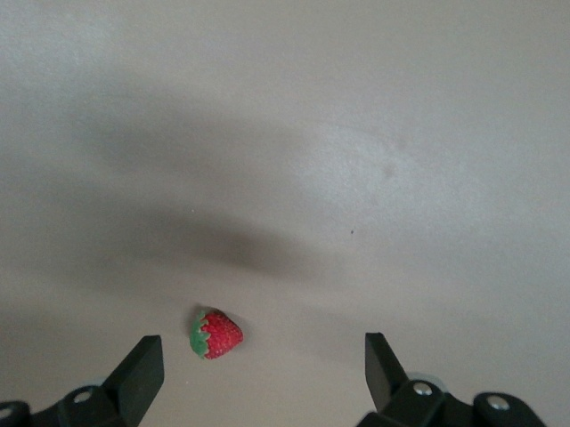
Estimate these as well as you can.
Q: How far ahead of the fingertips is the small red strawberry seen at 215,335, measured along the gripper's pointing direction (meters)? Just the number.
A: 0.07
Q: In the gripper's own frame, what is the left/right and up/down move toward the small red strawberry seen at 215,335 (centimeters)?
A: left: 4, then down: 3
